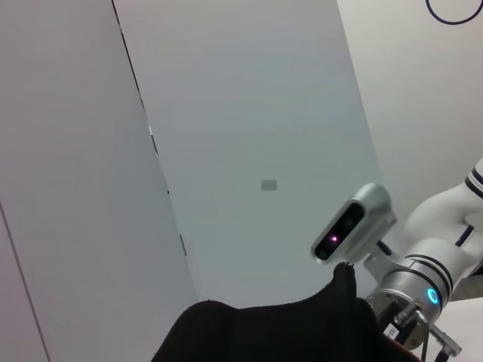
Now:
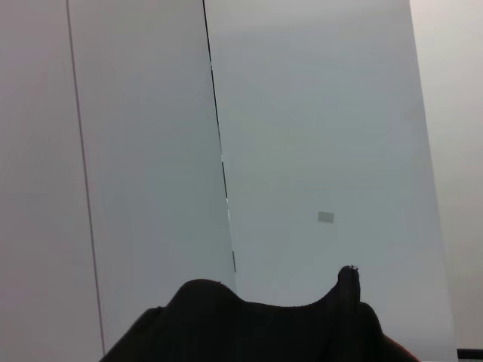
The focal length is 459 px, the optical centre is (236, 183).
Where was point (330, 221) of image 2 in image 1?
[274, 188]
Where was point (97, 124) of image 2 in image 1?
out of view
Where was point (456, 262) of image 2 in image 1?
[394, 196]
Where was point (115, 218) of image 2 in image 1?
[40, 230]
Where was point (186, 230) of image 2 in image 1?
[125, 224]
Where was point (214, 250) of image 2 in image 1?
[159, 237]
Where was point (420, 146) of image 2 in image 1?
[352, 99]
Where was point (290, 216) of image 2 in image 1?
[232, 189]
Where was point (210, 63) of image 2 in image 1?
[122, 36]
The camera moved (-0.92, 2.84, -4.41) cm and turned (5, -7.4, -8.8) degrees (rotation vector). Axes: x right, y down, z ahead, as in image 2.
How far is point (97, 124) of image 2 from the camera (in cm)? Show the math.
Match in image 1: out of view, so can't triangulate
Depth by eye ≈ 62.1 cm
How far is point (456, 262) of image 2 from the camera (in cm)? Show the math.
Match in image 1: (394, 196)
Lens distortion: small
With the camera's turn undone = (394, 196) rotated by (-5, 7.4, 8.8) degrees = (458, 268)
Shift in y = 268 - 262 = 6 px, too small to triangulate
Depth by eye ≈ 231.8 cm
